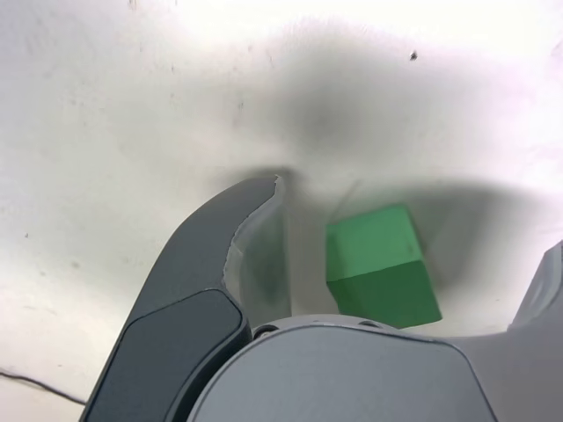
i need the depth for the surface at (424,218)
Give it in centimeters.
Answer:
16.0 cm or so.
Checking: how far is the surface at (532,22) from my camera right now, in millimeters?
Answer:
114 mm.
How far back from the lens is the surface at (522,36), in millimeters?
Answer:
117 mm or so.
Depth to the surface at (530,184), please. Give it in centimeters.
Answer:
Approximately 14.8 cm.
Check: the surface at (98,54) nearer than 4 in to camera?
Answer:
no
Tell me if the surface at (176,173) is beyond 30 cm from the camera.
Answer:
no
